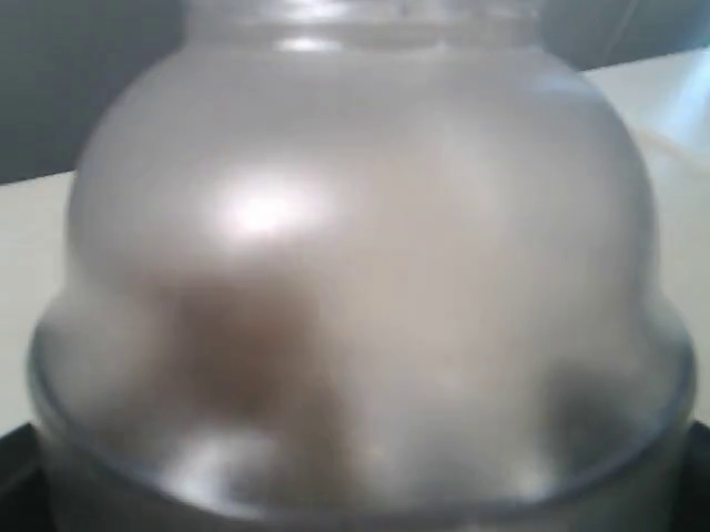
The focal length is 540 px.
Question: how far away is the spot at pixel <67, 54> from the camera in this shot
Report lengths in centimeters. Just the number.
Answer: 73.3

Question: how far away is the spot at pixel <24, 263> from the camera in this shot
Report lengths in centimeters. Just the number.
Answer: 46.0

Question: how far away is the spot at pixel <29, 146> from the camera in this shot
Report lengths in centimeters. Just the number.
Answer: 77.5

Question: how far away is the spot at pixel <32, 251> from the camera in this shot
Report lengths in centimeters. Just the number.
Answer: 47.3

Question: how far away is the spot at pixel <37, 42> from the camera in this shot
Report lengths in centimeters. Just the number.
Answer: 70.4

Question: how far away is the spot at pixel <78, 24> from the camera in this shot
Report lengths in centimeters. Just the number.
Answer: 71.9

